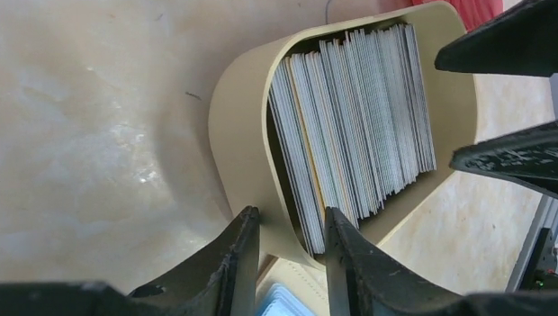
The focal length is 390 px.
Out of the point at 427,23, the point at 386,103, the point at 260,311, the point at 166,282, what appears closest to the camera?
the point at 166,282

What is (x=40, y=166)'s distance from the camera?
0.415 ft

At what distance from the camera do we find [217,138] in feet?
0.52

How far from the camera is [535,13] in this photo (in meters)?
0.17

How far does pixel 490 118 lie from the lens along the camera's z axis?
388 millimetres

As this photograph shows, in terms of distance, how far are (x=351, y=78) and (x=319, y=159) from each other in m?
0.04

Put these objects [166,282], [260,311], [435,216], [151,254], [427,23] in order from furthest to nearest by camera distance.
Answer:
[435,216] → [427,23] → [260,311] → [151,254] → [166,282]

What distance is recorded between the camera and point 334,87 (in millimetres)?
177

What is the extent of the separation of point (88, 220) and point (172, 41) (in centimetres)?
7.5

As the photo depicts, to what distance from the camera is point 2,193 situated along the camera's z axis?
0.12 meters

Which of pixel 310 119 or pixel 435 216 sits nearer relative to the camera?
pixel 310 119

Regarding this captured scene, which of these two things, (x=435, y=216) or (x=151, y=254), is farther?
(x=435, y=216)

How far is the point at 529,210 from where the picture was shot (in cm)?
48.1

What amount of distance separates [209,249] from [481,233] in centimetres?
35.2

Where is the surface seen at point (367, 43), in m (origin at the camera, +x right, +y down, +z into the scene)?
(0.044, -0.056, 0.191)

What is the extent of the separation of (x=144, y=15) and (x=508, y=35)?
0.532ft

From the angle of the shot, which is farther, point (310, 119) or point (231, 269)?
point (310, 119)

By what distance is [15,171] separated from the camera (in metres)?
0.12

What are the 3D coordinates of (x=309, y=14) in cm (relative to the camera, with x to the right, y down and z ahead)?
(1.6, -7.7, 21.0)

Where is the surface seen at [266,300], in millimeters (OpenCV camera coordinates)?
(-6, 66, 178)

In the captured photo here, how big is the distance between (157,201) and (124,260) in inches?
0.98

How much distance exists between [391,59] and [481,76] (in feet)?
0.73

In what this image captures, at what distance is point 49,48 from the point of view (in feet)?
0.42
